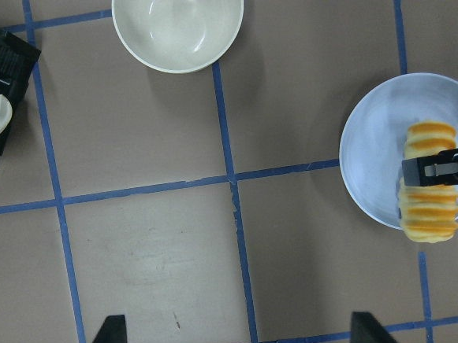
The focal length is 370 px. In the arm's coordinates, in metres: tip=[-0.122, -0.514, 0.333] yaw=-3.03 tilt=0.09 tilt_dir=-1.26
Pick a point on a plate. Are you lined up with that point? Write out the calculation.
Plate: at (406, 100)
Where the gripper would land: (223, 225)
Error right in the image ≈ 0.242 m
Error up in the image ≈ 0.162 m
Image right, in the arm's axes = (cos(yaw), sin(yaw)) = (cos(-3.03), sin(-3.03)) = (-0.994, -0.111)
Image up, in the arm's axes = (-sin(yaw), cos(yaw)) = (0.111, -0.994)
Move = error right × image right + error up × image up = 0.242 × (-0.994, -0.111) + 0.162 × (0.111, -0.994) = (-0.223, -0.188) m
New position = tip + move = (-0.122, -0.514) + (-0.223, -0.188) = (-0.345, -0.702) m
Length of the move = √((-0.223)² + (-0.188)²) = 0.292 m
Lined up (within 0.02 m)? 0.292 ≥ 0.02, so no
